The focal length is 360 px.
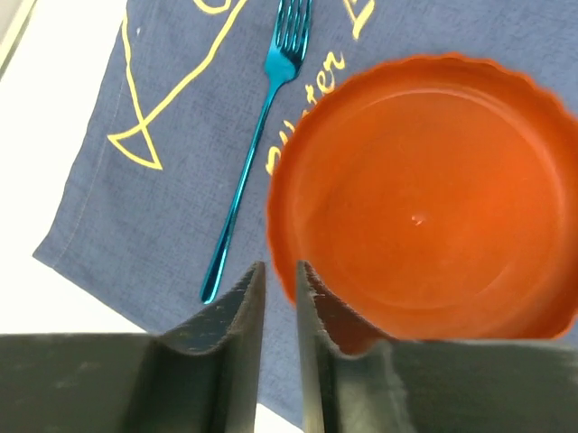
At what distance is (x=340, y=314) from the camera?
0.09 m

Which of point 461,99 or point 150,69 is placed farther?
point 150,69

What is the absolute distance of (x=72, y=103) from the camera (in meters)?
0.26

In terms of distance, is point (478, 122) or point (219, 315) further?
point (478, 122)

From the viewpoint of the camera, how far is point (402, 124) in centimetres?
20.7

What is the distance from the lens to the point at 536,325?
18.8 cm

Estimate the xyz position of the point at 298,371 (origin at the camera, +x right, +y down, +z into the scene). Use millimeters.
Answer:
(6, 101, 234)

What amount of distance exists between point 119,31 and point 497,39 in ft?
0.80

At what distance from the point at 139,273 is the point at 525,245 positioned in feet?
0.81

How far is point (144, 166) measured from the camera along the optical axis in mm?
251

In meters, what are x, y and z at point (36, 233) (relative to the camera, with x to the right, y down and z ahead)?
(-0.202, 0.011, 0.281)

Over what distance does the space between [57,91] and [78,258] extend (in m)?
0.13

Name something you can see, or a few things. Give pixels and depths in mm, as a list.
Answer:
- blue cloth (99, 225): 261 mm
- fork (284, 63): 221 mm
- orange plate (424, 207): 207 mm

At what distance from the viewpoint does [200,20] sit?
0.23 metres

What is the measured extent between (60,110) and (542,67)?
1.051ft

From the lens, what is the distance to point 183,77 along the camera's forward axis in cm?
23.8

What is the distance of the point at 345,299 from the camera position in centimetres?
22.1

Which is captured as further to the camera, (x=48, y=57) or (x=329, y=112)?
(x=48, y=57)
